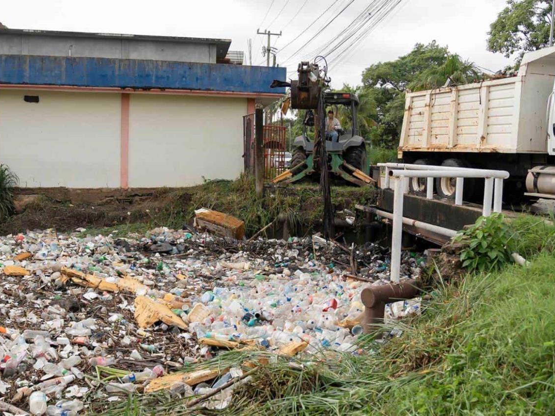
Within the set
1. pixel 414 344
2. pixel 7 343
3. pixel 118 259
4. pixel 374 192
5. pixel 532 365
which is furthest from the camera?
pixel 374 192

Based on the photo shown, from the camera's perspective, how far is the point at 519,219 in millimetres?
4866

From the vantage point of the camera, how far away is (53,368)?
4.39 meters

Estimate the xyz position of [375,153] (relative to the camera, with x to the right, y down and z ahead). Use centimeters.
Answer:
(481, -270, 2826)

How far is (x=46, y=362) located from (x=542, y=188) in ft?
23.7

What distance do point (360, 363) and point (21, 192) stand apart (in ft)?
36.3

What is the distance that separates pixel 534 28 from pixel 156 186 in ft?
73.1

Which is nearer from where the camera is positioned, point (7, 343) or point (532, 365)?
point (532, 365)

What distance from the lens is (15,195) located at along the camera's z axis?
40.9 ft

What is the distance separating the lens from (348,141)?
12603 mm

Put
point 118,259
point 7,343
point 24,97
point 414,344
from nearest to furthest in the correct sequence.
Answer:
point 414,344, point 7,343, point 118,259, point 24,97

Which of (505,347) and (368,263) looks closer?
(505,347)

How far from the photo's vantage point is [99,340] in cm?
505

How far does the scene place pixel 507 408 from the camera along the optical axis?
2.59 metres

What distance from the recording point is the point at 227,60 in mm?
23228

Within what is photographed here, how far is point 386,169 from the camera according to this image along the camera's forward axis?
9.20 m

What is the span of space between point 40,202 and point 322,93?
6.67m

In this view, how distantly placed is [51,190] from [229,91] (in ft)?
15.2

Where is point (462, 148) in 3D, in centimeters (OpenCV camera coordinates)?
(325, -105, 1006)

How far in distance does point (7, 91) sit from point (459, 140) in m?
9.88

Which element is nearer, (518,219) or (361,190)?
(518,219)

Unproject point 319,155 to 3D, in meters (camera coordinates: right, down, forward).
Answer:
(0.74, -0.92, 9.98)

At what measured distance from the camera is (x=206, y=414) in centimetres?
346
